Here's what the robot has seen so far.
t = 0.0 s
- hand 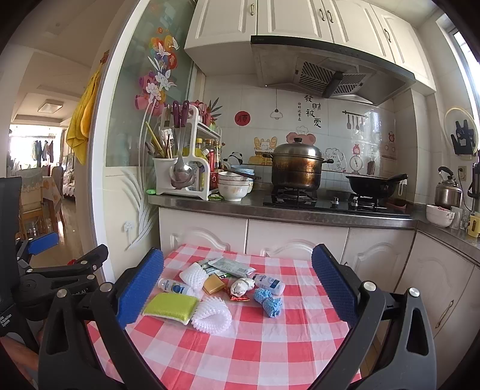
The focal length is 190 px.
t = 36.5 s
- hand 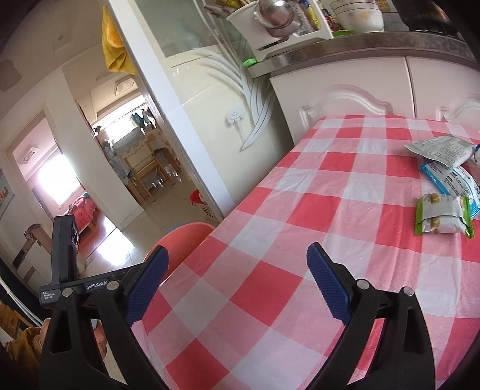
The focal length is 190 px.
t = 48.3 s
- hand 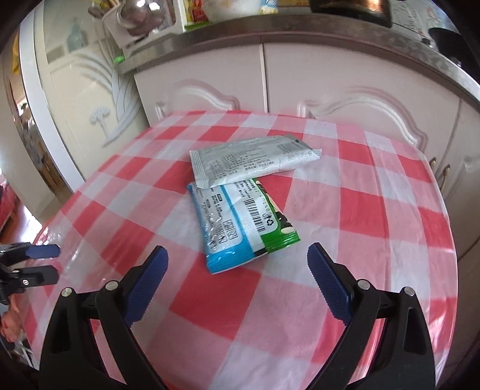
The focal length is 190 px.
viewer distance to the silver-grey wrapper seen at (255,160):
19 centimeters
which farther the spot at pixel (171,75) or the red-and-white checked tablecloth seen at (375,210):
the spot at pixel (171,75)
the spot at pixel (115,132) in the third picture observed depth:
49 centimeters
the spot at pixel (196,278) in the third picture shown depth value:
14 centimeters
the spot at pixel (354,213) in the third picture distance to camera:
16 centimeters
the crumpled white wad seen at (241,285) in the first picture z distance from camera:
43 centimeters
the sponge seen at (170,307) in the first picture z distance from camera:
34 centimeters
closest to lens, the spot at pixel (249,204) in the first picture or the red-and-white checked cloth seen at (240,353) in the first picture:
the red-and-white checked cloth seen at (240,353) in the first picture
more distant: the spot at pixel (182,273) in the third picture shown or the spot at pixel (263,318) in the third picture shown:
the spot at pixel (182,273) in the third picture shown
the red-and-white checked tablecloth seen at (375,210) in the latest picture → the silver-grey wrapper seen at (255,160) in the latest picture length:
15 centimeters
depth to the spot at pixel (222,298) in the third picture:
13 centimeters
